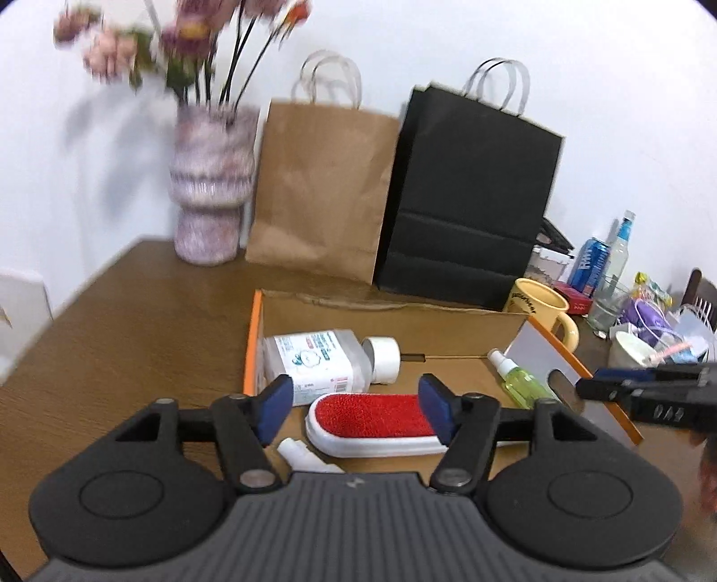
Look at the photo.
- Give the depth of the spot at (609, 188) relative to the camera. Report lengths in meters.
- Approximately 0.585 meters.
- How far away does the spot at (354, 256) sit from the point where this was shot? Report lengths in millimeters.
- 516 millimeters from the camera.
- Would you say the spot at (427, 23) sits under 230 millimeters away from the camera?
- no
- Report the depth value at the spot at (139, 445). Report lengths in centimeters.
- 6.1 centimeters, roughly.
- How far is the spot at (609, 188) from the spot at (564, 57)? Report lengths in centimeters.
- Roughly 31.9 centimeters.
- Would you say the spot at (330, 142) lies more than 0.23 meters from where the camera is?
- yes
